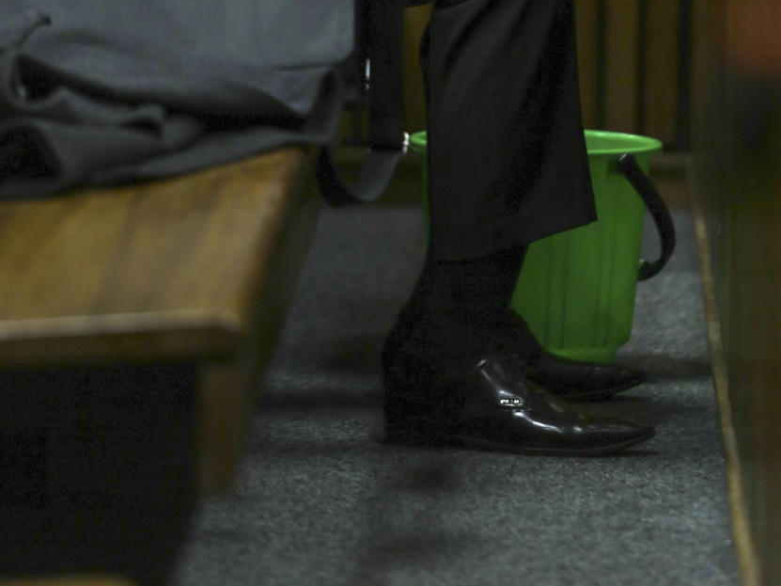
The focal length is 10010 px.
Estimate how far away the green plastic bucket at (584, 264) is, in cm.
1158.2
